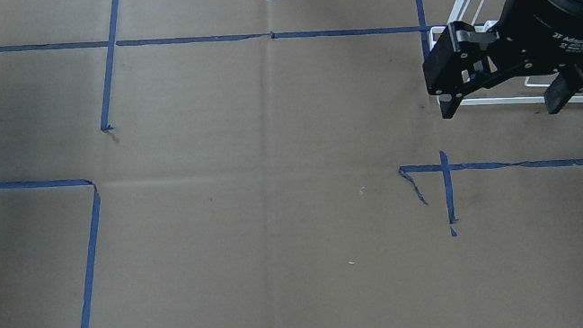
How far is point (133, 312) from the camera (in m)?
0.814
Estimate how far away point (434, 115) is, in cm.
90.9
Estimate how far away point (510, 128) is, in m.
0.897
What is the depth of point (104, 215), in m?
0.873
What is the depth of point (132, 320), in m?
0.809
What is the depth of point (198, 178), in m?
0.892
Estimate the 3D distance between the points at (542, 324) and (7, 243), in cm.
70.9
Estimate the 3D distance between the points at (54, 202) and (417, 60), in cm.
57.4
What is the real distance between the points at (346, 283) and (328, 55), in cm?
35.8
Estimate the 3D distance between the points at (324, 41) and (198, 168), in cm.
28.7
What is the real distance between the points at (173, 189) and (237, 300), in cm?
18.6
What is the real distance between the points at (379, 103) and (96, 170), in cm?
42.3
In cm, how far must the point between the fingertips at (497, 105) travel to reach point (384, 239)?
32.6
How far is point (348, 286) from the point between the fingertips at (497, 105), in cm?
34.6
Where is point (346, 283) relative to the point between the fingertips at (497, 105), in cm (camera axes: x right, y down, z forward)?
-9.2, 19.7, 27.2
